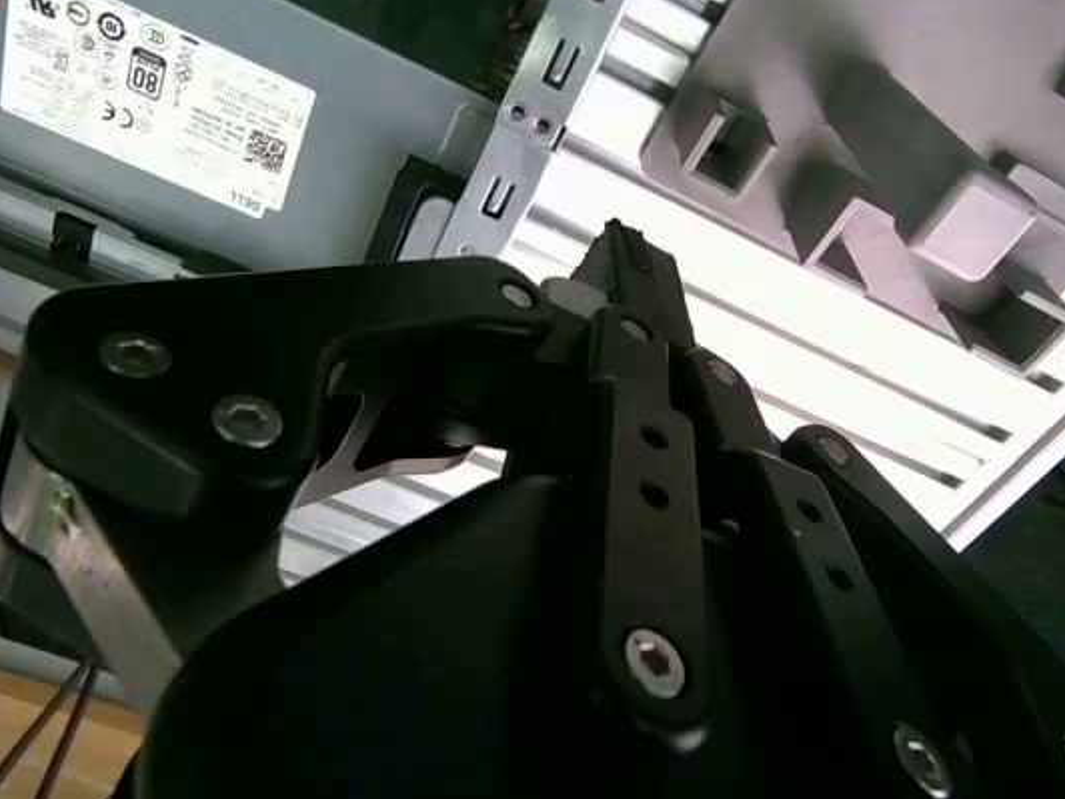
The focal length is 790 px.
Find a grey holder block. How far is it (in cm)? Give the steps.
Location: (961, 215)
Opposite edges: (887, 209), (954, 134)
Span in pixels = √((954 - 887)² + (209 - 134)²) = 101 px
Physical span ≈ 3.1 cm
Depth = focal length × physical span / span in pixels = 790 × 3.1 / 101 = 24.2 cm
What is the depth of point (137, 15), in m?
0.196
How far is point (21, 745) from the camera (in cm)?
49.2
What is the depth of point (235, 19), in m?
0.196
